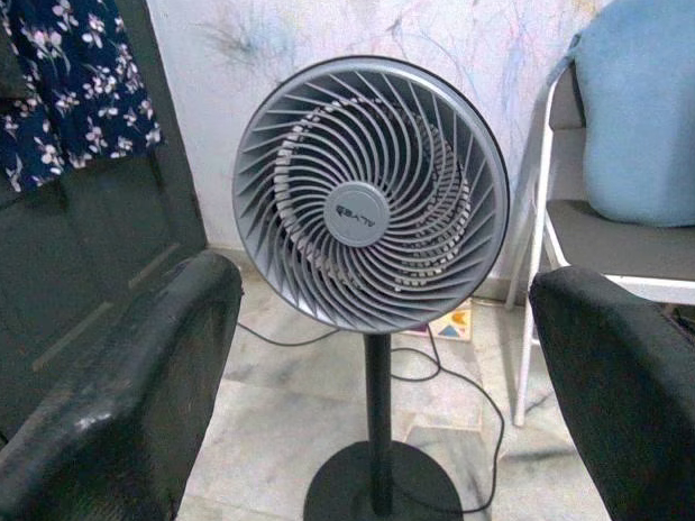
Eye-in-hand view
I need the actual distance from the spot at pixel (538,149) to the spot at pixel (19,115), not the on-screen one. (in m) Digits only.

1.088

I need the actual distance from the spot at pixel (607,210) to the spot at pixel (551,231), not the on-screen one. (in m) Digits only.

0.133

I need the actual distance from the spot at pixel (497,458) to the spot at pixel (624,504), not the on-screen one. (in m) Digits only.

0.938

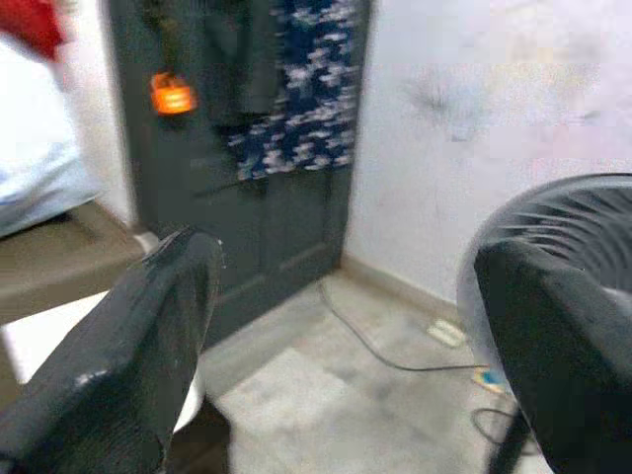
I need the actual distance from the spot at pixel (242,88) to the spot at pixel (443,437), not the on-screen one. (in m) Digits only.

0.927

I need the actual distance from the spot at pixel (550,284) to the spot at pixel (103,84), not the on-screen one. (in m) Digits only.

0.874

I need the actual distance from the spot at pixel (503,456) to the spot at pixel (139,256), not the on-screen one. (in m) Digits only.

0.580

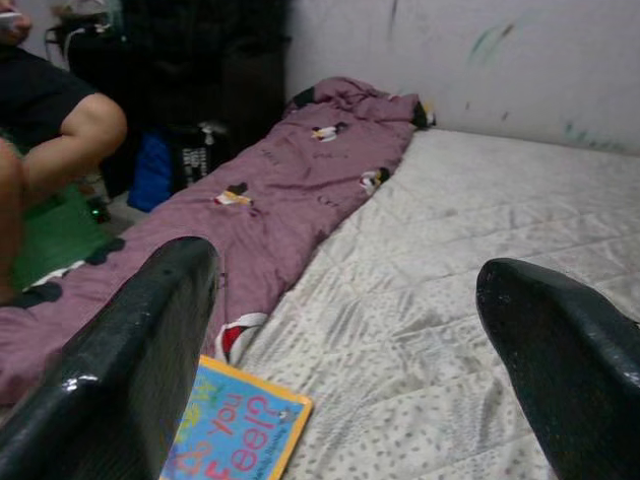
I need the actual distance from the spot at pixel (288,455) to the spot at pixel (450,468), not the on-screen one. (in m) Digits only.

0.175

I need the actual distance from the spot at pixel (293,293) to the spot at pixel (306,143), not the on-screen one. (in m) Digits only.

0.591

I need the actual distance from the spot at pixel (437,120) to the spot at pixel (291,266), not the on-screen one. (in m) Digits only.

0.911

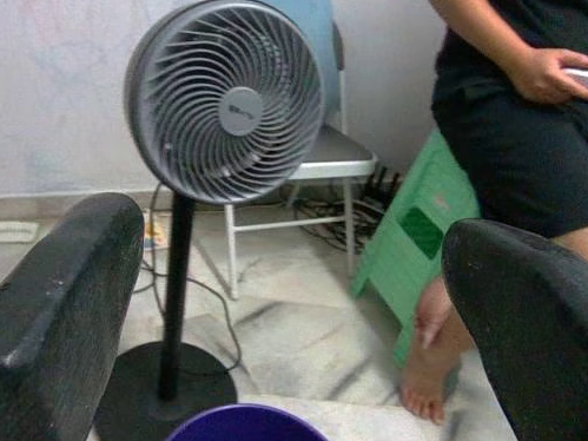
I need the actual distance from the spot at pixel (107,260) to the spot at pixel (71,316), not the on-screen one. (in m) Digits only.

0.014

I need the actual distance from the spot at pixel (110,320) to the spot at pixel (15,237), not the on-screen one. (in m) Digits only.

1.328

I need the actual distance from the spot at pixel (206,277) to the spot at pixel (104,238), not the on-screen one. (in m) Digits only.

1.226

